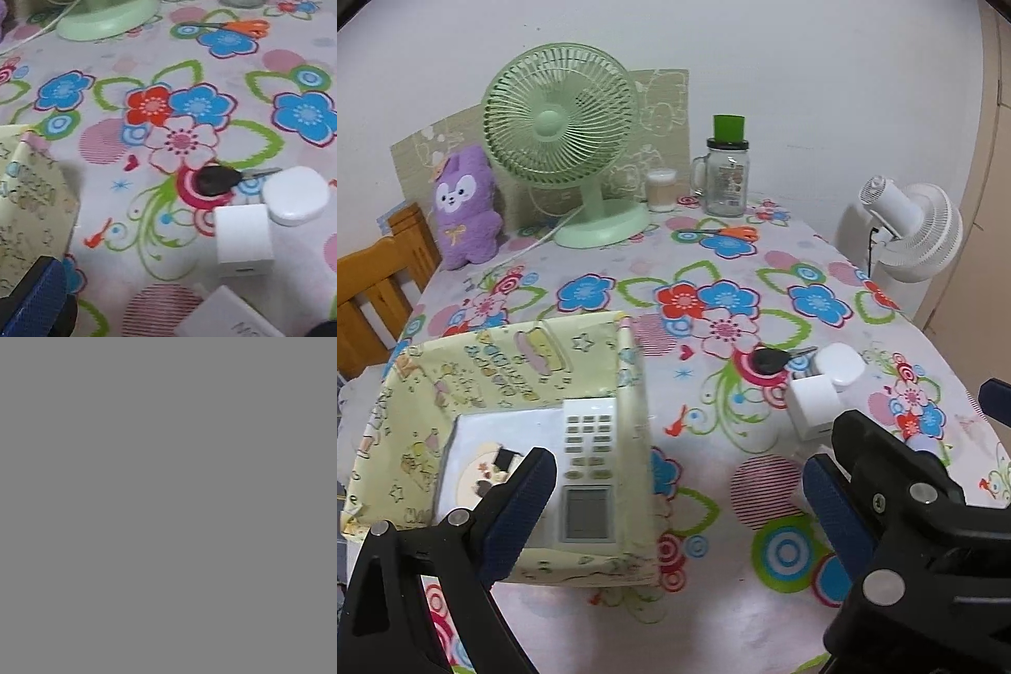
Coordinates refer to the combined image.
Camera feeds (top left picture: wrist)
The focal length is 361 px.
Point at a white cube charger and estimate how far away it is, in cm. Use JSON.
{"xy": [243, 240], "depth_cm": 24.1}
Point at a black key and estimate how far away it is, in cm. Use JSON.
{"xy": [217, 181], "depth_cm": 30.1}
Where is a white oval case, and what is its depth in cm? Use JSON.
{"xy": [295, 196], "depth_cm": 27.0}
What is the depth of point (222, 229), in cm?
24.8
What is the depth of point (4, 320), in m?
0.072
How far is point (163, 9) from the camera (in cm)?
54.1
